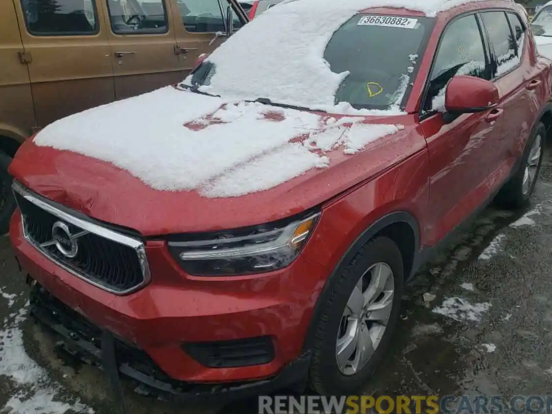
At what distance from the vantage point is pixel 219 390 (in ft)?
6.57

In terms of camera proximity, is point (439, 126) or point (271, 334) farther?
point (439, 126)

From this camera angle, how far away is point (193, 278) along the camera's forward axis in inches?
74.1

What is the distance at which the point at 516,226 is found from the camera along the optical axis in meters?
4.41

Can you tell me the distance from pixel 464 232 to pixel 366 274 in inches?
88.4

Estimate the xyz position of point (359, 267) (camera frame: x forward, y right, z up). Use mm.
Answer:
(2197, 365, -267)

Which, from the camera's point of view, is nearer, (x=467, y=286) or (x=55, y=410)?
(x=55, y=410)

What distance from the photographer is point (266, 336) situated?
6.34 feet

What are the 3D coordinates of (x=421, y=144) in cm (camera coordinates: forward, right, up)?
(260, 76, 33)

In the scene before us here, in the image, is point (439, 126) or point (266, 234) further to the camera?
point (439, 126)

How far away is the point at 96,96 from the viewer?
182 inches

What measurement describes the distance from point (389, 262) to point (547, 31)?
762cm

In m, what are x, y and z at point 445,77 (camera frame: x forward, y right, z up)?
(2.98, 1.01, 0.78)

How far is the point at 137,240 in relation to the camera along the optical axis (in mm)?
1863

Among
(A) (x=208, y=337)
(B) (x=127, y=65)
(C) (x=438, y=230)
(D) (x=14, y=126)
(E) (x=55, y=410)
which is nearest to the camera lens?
(A) (x=208, y=337)

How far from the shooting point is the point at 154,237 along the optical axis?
72.7 inches

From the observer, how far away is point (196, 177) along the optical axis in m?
2.00

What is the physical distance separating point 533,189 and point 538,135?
0.76 metres

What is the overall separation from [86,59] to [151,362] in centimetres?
343

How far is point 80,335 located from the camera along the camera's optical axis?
87.2 inches

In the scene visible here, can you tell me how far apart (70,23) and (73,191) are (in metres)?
3.00

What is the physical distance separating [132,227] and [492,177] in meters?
2.82

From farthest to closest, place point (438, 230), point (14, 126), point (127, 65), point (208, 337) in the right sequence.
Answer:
point (127, 65) > point (14, 126) > point (438, 230) > point (208, 337)
